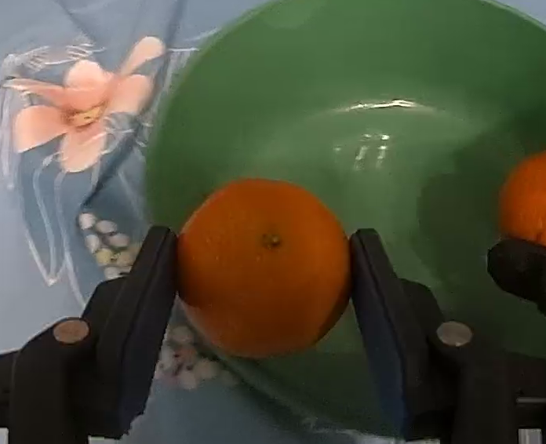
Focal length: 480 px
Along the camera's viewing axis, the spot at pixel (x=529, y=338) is 19 centimetres out.
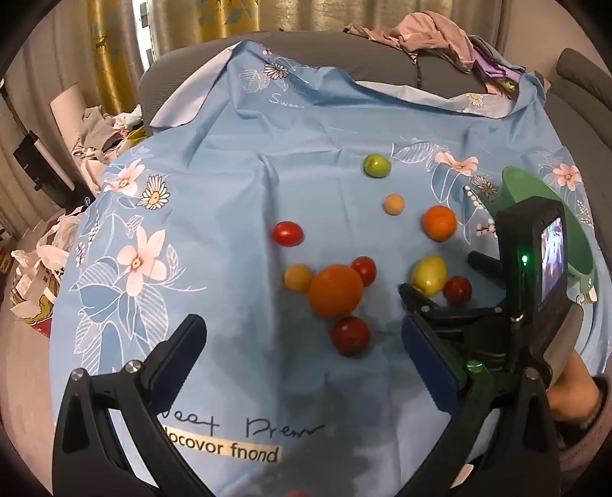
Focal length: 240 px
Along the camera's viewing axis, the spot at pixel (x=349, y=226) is 26 centimetres out.
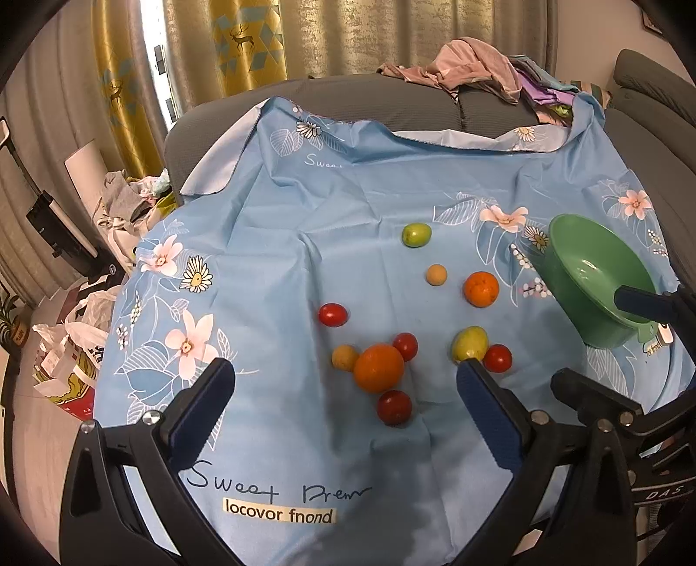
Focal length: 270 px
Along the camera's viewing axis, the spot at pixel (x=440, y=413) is 21 centimetres out.
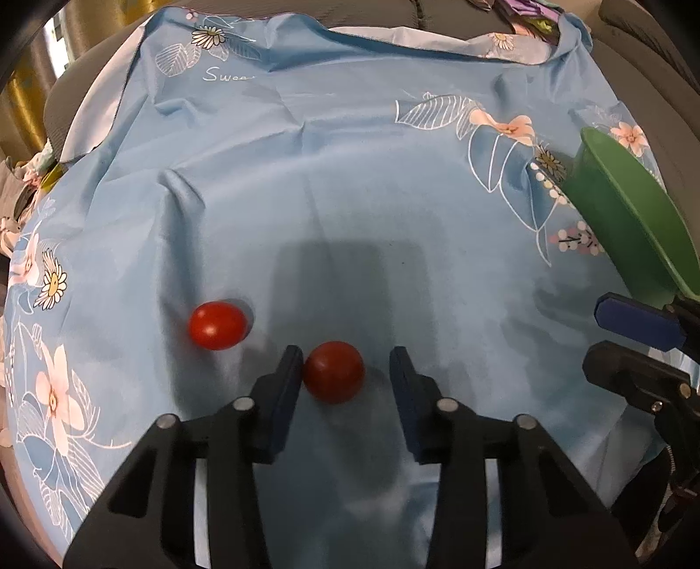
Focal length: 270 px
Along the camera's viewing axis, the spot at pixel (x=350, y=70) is 30 centimetres out.
